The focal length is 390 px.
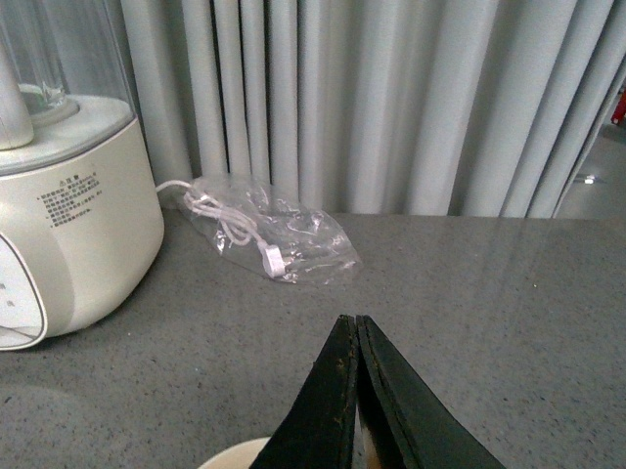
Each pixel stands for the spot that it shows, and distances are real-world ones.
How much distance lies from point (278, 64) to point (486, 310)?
13.82 inches

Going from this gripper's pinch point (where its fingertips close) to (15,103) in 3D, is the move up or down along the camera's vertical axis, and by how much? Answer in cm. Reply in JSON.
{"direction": "up", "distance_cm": 11.3}

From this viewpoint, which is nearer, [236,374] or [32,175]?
[32,175]

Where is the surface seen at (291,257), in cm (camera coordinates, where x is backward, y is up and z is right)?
(-42.4, -2.0, -2.4)

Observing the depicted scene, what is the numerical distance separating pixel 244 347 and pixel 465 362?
19.6 centimetres

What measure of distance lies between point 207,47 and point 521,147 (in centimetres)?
40.9

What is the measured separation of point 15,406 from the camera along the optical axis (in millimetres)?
294

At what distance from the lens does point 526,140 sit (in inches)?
19.95

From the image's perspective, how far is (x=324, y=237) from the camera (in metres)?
0.44

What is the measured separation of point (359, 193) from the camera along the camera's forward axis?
56.5 centimetres

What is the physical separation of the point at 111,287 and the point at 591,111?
57.5 centimetres

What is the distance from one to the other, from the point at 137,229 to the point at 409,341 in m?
0.28

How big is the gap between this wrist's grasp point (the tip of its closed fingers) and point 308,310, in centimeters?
29.6

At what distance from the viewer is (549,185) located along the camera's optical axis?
546 mm

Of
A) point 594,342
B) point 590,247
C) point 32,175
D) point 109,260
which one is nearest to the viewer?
point 32,175

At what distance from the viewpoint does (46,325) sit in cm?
29.9

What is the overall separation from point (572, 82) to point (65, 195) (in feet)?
1.77

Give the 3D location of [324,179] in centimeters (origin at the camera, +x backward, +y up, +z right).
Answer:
(-54.9, 8.4, 1.4)

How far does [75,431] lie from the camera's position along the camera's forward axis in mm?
278

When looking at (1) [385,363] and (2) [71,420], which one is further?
(2) [71,420]

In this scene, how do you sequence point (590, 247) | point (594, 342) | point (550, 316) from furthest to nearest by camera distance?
point (590, 247) → point (550, 316) → point (594, 342)

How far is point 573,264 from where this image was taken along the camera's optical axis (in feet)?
1.54

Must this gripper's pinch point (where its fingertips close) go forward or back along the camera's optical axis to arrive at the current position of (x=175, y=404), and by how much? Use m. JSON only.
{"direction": "forward", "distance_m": 0.198}

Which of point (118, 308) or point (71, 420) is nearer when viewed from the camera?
point (71, 420)

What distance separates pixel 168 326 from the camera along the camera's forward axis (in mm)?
366

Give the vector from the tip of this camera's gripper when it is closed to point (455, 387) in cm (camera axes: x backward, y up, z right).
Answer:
(-21.7, -9.9, 10.8)

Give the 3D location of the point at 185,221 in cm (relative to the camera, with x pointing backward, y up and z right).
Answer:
(-53.1, 2.4, -17.5)
